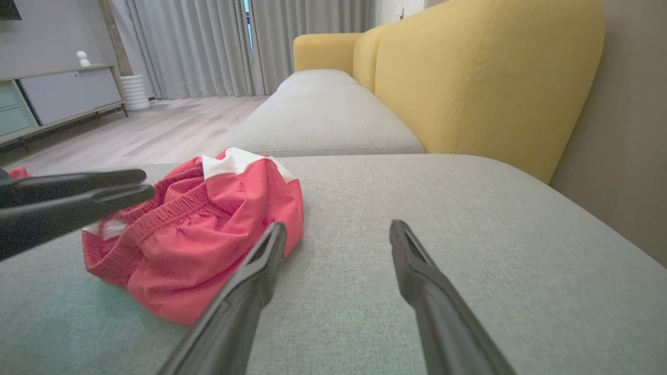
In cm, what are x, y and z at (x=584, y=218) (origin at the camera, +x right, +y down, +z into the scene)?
(31.8, 1.3, 31.2)

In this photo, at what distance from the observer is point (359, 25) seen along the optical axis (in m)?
3.186

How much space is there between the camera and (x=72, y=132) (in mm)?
2206

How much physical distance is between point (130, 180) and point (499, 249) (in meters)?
0.320

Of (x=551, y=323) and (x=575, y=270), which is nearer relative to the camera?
(x=551, y=323)

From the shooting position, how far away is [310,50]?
2540 mm

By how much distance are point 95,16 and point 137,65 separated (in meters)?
0.636

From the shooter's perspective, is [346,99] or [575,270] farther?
[346,99]

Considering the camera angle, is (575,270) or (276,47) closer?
(575,270)

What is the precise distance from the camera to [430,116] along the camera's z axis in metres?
0.685

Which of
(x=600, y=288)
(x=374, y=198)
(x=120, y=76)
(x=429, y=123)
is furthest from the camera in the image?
(x=120, y=76)

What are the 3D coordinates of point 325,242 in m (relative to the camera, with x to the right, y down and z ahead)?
(-0.008, 0.034, 0.255)

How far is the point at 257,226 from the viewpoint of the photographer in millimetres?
205

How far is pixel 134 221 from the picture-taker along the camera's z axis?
0.208 metres

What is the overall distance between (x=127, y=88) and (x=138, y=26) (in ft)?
3.588

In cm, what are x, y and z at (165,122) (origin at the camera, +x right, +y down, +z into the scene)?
(-157.5, -81.1, 238.1)

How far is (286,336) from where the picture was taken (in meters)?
0.183

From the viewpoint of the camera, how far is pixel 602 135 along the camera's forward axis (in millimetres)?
533

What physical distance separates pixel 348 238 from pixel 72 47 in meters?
3.569

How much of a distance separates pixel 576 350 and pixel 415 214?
17.4cm

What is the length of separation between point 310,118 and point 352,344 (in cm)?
69.1

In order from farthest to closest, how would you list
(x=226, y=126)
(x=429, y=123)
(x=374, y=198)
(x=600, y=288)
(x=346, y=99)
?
(x=226, y=126) → (x=346, y=99) → (x=429, y=123) → (x=374, y=198) → (x=600, y=288)

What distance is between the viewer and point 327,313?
0.643ft
